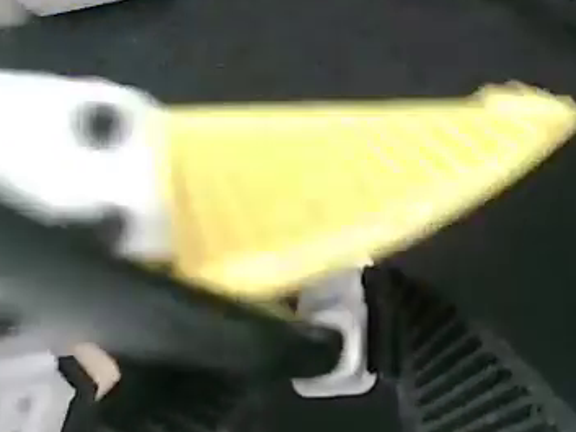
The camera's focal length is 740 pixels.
> Can you tell how far pixel (x=319, y=426) is from the camera?
A. 22.5 centimeters
B. 33.5 centimeters
C. 49.9 centimeters
A. 22.5 centimeters
> Depth to pixel (x=111, y=80), please.
A. 25.5 centimeters
B. 12.0 centimeters
A. 25.5 centimeters
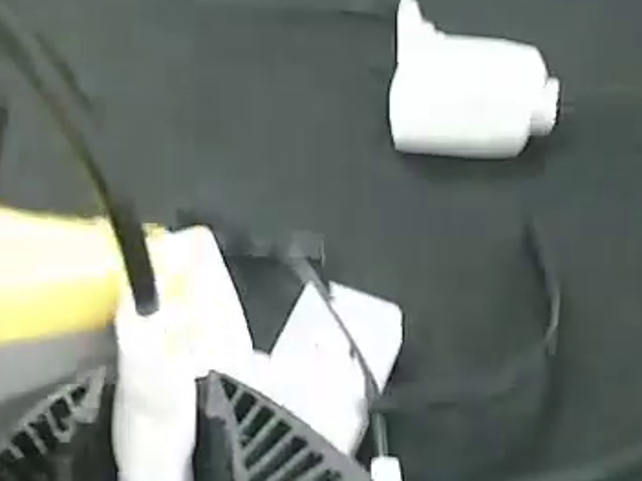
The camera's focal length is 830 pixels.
> Can you tell how far the white two-prong plug seen at (x=154, y=452) is from the camera?
A. 11.1 centimeters
B. 23.6 centimeters
C. 5.3 centimeters
D. 50.0 centimeters
A. 11.1 centimeters
> Depth to pixel (x=390, y=136), please.
A. 32.3 centimeters
B. 3.0 centimeters
C. 6.7 centimeters
D. 14.7 centimeters
A. 32.3 centimeters
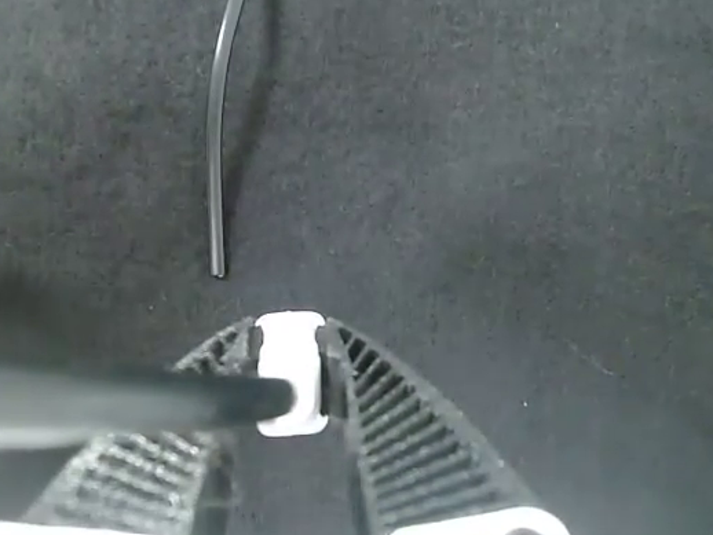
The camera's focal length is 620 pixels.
> Can you tell how far pixel (x=688, y=194) is from the camera?
A. 4.5 centimeters
B. 21.2 centimeters
C. 2.1 centimeters
D. 9.8 centimeters
B. 21.2 centimeters
> Depth to pixel (x=680, y=402), please.
A. 12.9 centimeters
B. 20.8 centimeters
B. 20.8 centimeters
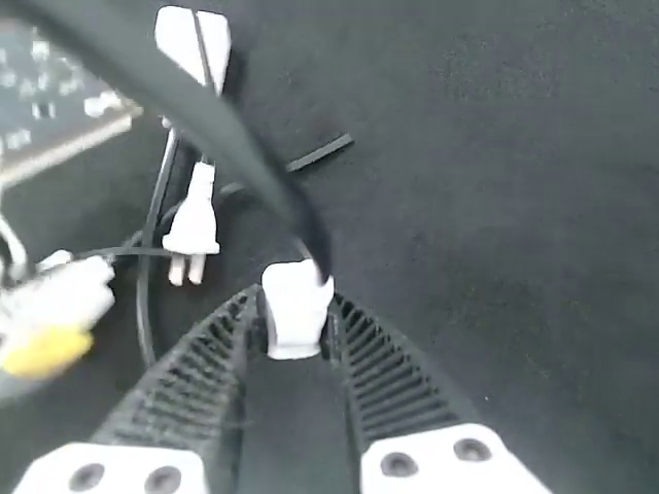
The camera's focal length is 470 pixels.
> Can you tell how far the white plug seen at (x=298, y=309) is from the camera?
A. 6.9 centimeters
B. 3.9 centimeters
C. 12.1 centimeters
D. 21.3 centimeters
C. 12.1 centimeters
> Depth to pixel (x=35, y=371), please.
A. 17.3 centimeters
B. 7.9 centimeters
C. 3.6 centimeters
A. 17.3 centimeters
